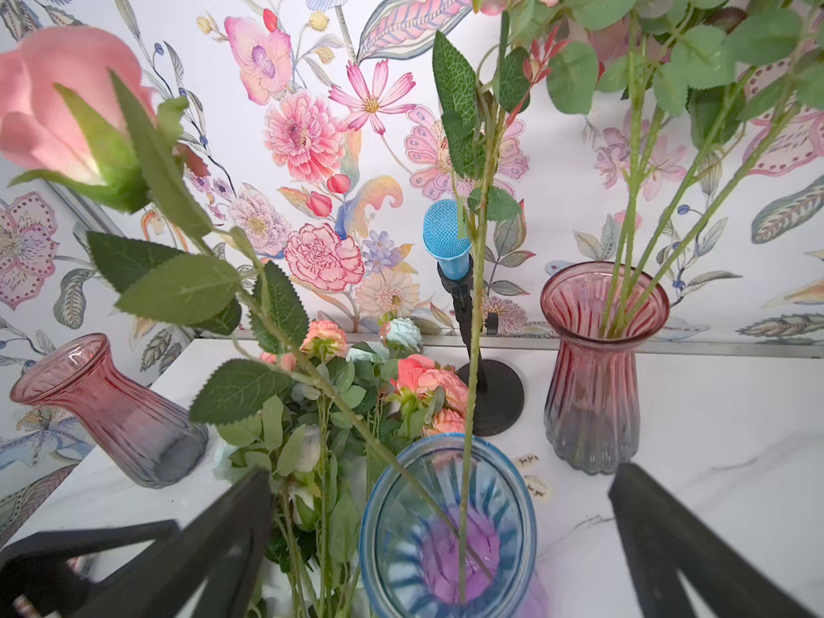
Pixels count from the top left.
<question>Sideways adjustment for the blue microphone at 449,247? (Unit: millimeters) A rough figure will do. Reply in plain English.</question>
<answer>From here, 6 mm to the right.</answer>
<question>Camera-to-blue microphone at 449,247 range? (Unit: millimeters) A rough figure will do. Reply in plain English.</question>
<answer>304 mm, roughly.</answer>
